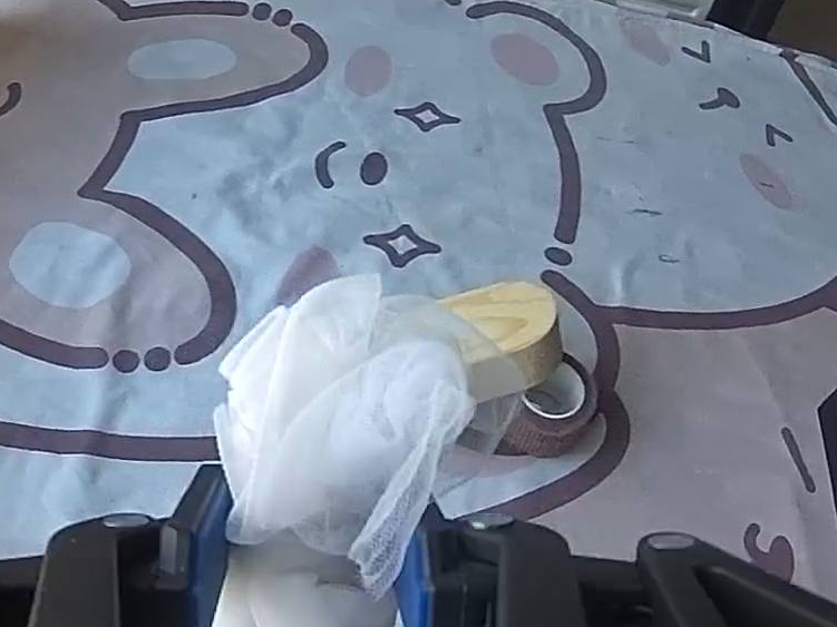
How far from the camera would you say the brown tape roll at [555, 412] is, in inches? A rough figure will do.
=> 13 in.
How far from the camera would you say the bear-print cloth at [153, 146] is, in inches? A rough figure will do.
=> 17 in.
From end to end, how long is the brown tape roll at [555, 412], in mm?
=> 48 mm.
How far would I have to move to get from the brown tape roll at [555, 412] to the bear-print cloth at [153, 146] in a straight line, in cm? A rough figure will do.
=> 25 cm.
